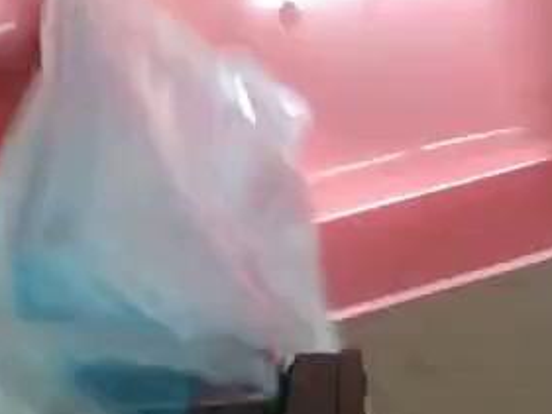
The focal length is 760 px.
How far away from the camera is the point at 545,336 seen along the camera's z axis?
43.4 centimetres

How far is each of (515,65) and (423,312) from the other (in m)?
0.145

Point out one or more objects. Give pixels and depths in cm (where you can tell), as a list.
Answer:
- bag (160,263)
- pink box (484,124): 39.8 cm

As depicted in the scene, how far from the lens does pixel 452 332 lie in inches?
16.85

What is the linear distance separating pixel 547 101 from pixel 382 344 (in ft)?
0.529

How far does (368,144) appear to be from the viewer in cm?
39.5

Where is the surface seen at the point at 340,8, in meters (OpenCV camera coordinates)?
(0.033, -0.100, 0.375)

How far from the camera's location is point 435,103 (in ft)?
1.286

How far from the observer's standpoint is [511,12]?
38.3 centimetres

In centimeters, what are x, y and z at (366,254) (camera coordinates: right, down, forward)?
(4.2, 2.1, 34.9)

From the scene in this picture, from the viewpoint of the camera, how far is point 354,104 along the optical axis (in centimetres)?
38.9

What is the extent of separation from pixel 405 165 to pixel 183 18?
0.137m

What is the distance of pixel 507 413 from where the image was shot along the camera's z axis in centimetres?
44.4

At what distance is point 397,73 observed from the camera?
387 mm
